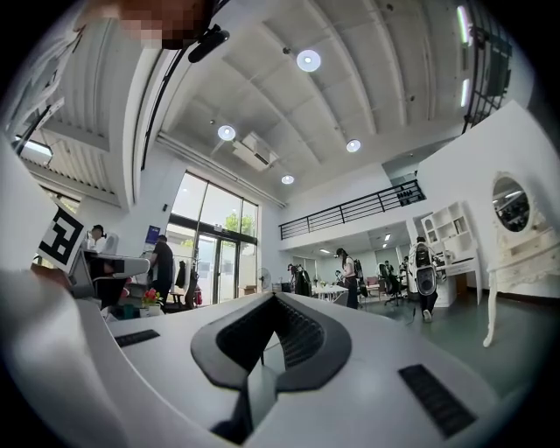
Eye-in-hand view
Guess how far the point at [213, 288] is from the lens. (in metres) The camera is 3.56 m from the point at [213, 288].
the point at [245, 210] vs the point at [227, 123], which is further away Probably the point at [245, 210].
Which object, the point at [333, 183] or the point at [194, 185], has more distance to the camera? The farther one is the point at [333, 183].
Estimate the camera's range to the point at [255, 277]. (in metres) Maybe 4.81 m.
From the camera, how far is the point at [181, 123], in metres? About 3.01 m.
